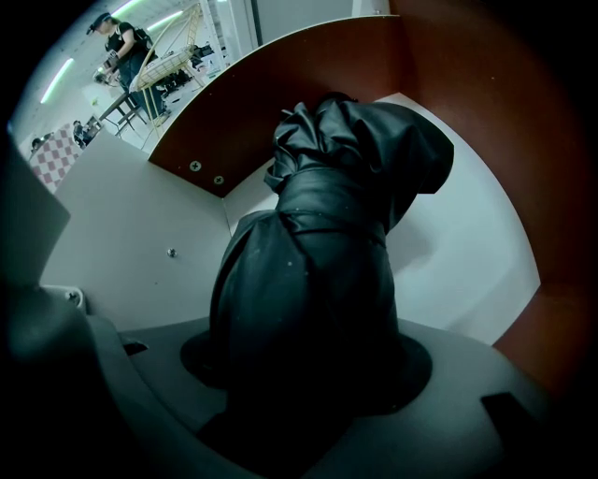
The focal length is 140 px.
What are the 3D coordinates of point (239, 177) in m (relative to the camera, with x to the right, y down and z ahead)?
(-0.240, -0.234, 0.478)

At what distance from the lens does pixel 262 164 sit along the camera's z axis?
479mm

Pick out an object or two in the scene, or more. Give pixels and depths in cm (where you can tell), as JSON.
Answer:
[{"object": "black folded umbrella", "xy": [319, 233], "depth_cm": 9.5}, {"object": "open white drawer", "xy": [468, 252]}]

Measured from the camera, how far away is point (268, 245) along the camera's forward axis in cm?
8.7

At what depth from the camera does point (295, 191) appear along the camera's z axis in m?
0.115

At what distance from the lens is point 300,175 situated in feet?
0.392

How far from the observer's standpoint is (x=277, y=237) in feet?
0.295

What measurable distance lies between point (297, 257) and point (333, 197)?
57 millimetres

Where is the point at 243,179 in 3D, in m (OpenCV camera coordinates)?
(-0.229, -0.229, 0.488)

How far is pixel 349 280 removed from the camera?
0.085m

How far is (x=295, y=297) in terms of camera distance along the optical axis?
71 millimetres

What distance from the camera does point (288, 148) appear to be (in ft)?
0.405

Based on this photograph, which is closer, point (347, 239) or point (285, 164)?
point (347, 239)

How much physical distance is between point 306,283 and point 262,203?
0.405 meters

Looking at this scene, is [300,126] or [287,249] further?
[300,126]

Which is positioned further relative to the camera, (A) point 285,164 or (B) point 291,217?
(A) point 285,164
